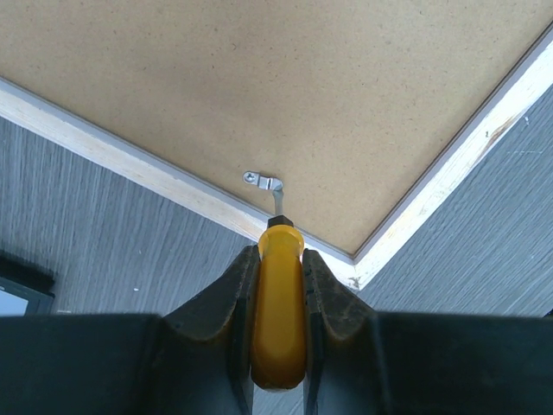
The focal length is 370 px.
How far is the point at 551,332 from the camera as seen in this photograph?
32mm

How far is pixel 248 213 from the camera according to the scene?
0.739 ft

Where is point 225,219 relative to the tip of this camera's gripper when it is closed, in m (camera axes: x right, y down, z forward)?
(-0.032, -0.012, 0.079)

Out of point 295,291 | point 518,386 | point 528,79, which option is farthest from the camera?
point 528,79

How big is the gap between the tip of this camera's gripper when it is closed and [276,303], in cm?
4.2

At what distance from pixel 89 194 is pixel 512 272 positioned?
0.949 feet

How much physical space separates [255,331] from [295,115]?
0.418ft

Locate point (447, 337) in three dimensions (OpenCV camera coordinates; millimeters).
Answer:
(15, 11, 32)

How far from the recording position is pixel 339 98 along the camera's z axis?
19.1 centimetres

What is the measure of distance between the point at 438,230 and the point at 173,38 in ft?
0.631

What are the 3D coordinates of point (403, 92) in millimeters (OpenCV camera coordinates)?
(65, -58, 188)

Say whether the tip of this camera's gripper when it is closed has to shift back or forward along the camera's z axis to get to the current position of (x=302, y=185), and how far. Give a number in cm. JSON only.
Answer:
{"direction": "forward", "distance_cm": 6.9}

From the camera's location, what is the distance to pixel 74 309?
0.293 meters

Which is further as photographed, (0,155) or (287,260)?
(0,155)

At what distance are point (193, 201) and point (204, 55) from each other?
0.265 ft

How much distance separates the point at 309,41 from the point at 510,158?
135 mm

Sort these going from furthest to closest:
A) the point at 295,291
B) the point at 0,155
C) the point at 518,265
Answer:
the point at 518,265, the point at 0,155, the point at 295,291

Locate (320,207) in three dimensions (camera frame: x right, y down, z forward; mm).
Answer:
(27, 0, 226)

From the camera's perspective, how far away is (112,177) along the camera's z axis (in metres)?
0.233

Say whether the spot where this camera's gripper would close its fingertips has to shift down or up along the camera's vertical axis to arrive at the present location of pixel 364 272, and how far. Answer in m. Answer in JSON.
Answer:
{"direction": "down", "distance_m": 0.022}

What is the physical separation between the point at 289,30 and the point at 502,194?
0.525 feet

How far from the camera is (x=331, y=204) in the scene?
8.81 inches

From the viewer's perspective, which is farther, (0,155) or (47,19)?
(0,155)

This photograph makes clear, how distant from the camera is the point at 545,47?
0.551 feet

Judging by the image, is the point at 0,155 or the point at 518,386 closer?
the point at 518,386

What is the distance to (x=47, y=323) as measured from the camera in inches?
1.34

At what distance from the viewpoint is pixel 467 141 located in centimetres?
19.0
